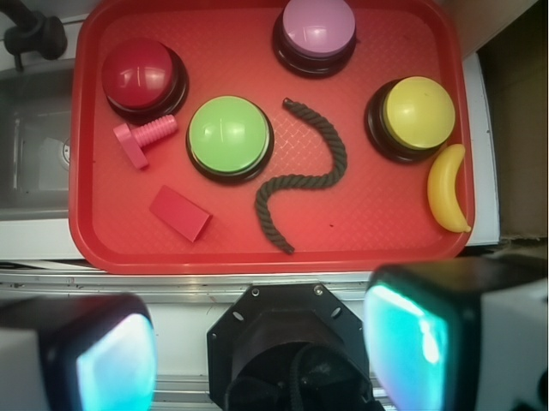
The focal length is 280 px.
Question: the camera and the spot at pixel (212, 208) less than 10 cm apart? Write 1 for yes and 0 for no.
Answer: 0

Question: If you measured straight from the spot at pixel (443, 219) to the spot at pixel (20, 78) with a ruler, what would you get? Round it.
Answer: They're about 48 cm apart.

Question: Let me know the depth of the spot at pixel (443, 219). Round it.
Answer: Estimated at 27 cm.

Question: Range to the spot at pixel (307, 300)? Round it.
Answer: About 26 cm from the camera.

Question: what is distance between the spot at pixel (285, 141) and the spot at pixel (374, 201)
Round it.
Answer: The distance is about 11 cm.

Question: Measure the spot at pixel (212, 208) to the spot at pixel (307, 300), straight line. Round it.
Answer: I'd say 13 cm.

